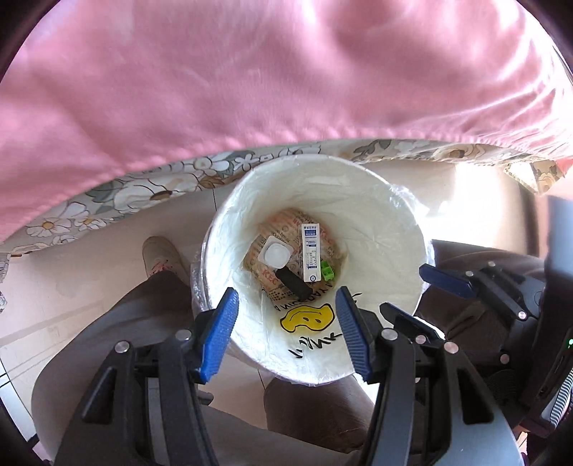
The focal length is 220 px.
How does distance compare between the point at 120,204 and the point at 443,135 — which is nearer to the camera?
the point at 443,135

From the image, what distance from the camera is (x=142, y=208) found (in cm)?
19.6

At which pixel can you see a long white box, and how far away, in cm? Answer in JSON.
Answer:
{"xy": [310, 251], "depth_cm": 44.1}

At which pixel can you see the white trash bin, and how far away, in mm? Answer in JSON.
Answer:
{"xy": [376, 222], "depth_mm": 270}

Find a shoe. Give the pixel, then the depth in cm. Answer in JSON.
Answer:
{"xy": [158, 255], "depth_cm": 41.2}

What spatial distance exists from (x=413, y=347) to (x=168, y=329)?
0.254 metres

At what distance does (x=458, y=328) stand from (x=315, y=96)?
309 mm

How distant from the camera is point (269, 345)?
239 millimetres

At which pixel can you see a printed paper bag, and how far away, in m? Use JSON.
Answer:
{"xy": [283, 222], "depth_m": 0.466}

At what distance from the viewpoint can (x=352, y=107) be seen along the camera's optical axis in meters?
0.090

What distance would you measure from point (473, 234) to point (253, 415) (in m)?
0.979

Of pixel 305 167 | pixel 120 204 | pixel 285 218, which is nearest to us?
pixel 120 204

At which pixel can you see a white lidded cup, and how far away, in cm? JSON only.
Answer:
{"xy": [275, 255], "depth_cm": 41.8}

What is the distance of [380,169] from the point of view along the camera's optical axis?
1.771 ft

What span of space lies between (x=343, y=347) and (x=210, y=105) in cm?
29.4

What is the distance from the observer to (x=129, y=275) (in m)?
0.426

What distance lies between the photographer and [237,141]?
9.6 centimetres

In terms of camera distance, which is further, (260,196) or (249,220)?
(249,220)

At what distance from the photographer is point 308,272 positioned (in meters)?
0.437

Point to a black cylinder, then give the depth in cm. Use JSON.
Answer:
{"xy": [294, 285], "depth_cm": 43.8}

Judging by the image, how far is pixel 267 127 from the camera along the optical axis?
93mm

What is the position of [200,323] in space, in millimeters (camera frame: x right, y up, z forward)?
(-41, -39, 89)

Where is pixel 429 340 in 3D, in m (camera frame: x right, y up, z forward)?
(0.062, -0.045, 0.074)
